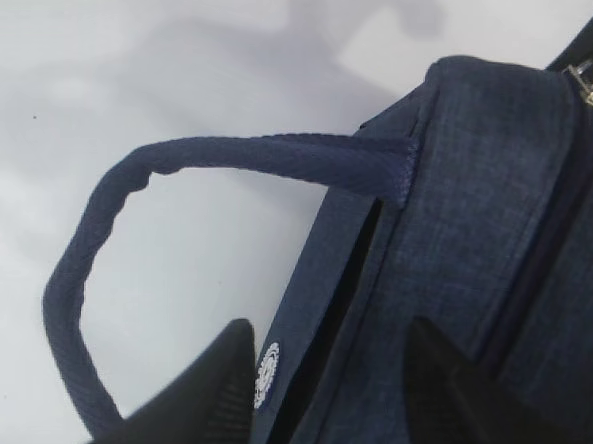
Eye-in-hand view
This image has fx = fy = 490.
- Gripper vs the bag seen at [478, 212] in the camera picture: move up or move down to point straight at it?
= up
- Sideways and up-down adjustment to point the claw at the handle strap seen at [372, 167]? Use mm. Just the number. Positive means right and down.
= +11, -43
- gripper has to go right for the bag? (yes/no)
= yes
- If I'm looking through this camera, how far away is the handle strap seen at [372, 167]? Use mm. Just the number.
= 130
